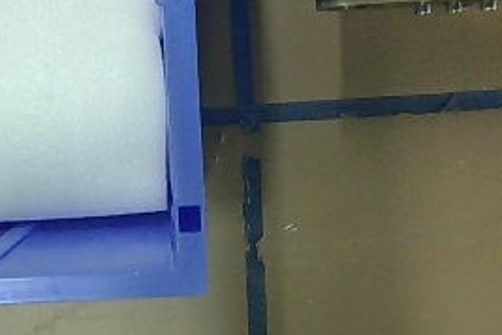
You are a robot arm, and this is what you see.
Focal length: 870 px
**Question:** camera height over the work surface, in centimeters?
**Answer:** It's 46.1 cm up.

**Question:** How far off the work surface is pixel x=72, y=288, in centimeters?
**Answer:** Its height is 13.7 cm.

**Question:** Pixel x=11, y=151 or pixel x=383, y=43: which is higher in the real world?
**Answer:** It's pixel x=11, y=151.

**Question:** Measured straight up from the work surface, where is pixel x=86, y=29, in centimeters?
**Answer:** It's 3.3 cm up.

